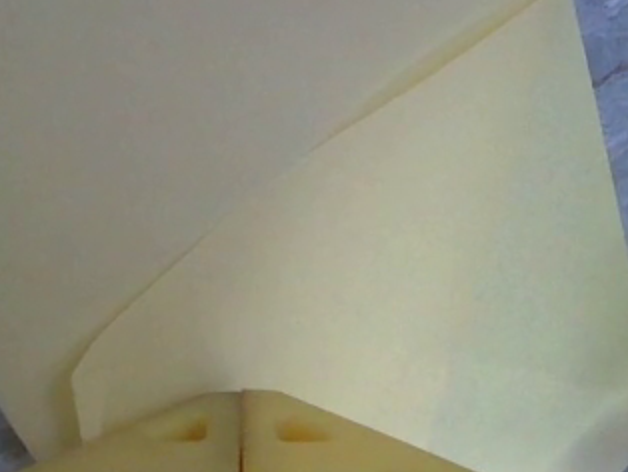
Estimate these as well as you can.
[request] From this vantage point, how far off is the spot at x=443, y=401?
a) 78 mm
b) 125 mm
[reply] b
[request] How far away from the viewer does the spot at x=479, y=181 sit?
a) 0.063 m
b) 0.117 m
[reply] b
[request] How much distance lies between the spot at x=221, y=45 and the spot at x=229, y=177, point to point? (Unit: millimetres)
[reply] 15 mm
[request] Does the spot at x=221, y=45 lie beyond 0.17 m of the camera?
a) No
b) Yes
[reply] a
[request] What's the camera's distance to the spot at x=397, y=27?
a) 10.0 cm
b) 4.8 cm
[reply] a
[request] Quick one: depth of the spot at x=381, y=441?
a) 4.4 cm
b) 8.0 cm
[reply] b
